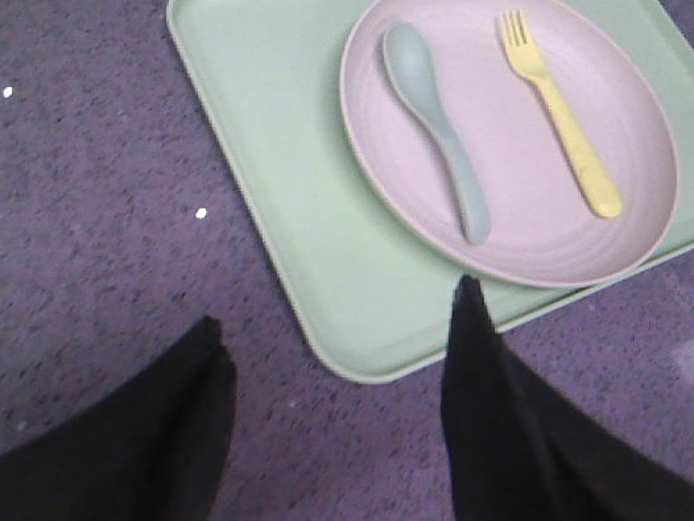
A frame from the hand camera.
Prompt: Please determine whether the pale grey-green spoon @ <436, 127> is closer to the camera than pixel <564, 425>. Write 1 for yes and 0 for no.
Response: 0

Prompt: Find the depth of the light-green tray @ <279, 132>. Measure in millimetres. Reply in plain English.
Response: The depth is 375 mm.

Prompt: Compute the depth of pixel <378, 507> in camera coordinates. Measure in millimetres. Reply in plain English.
Response: The camera is 316 mm from pixel <378, 507>.

Prompt: How far from the camera would you say pixel <380, 148> is? Measure in millimetres. Reply in plain English.
Response: 383 mm.

Prompt: How long would a straight line from the light-green tray @ <279, 132> to the pale grey-green spoon @ <436, 127> be? Measure in millimetres. Reply in plain English.
Response: 96 mm

Prompt: how about pixel <414, 462>, is it farther than 170 mm from the camera
Write 1 for yes and 0 for no.
Response: 1

Prompt: How far away from the viewer does pixel <247, 486> sit? Measure in millimetres. Reply in plain English.
Response: It's 304 mm away.

Prompt: Estimate the distance that separates pixel <380, 148> and pixel <564, 425>. Measure in millimetres. Reply in plain English.
Response: They're about 311 mm apart.

